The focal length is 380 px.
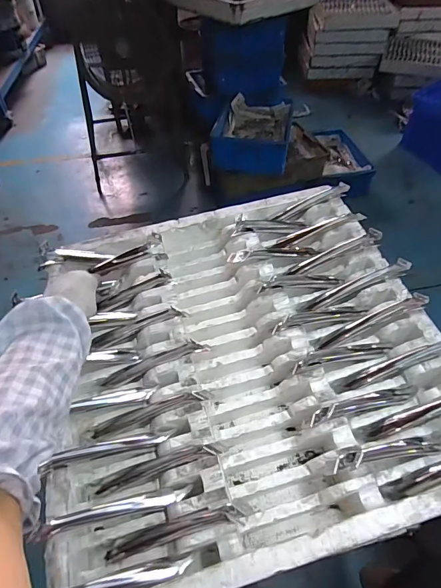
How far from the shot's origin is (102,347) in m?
0.585

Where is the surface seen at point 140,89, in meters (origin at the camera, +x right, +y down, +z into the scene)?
(-0.434, -1.116, 2.055)

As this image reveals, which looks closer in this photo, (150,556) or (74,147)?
(150,556)

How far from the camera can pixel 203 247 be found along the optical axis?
27.52 inches

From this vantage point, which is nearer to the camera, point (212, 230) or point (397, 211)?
point (212, 230)

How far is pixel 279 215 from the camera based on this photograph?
71.3cm

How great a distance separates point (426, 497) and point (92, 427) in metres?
0.412

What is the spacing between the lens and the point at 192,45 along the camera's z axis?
8.018 feet

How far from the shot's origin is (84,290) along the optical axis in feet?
1.782

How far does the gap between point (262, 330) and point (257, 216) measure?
0.823 ft

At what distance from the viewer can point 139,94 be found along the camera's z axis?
2062mm

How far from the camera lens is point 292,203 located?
0.713 meters

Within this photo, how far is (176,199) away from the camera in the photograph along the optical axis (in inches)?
83.32

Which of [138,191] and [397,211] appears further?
[138,191]

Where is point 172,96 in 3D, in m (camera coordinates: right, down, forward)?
(-0.268, -1.112, 2.123)

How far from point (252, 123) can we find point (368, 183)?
68.5cm

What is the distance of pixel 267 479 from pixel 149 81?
213.7 cm

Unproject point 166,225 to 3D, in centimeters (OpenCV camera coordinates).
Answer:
(-9.8, -12.6, 69.1)

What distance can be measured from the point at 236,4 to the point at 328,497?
1.703 meters

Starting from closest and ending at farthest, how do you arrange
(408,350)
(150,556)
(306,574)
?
(150,556) < (408,350) < (306,574)

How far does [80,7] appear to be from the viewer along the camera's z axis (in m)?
2.027

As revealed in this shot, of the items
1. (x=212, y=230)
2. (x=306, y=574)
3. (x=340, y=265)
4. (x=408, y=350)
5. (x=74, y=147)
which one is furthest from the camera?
(x=74, y=147)

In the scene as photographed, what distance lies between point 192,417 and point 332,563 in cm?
88.9
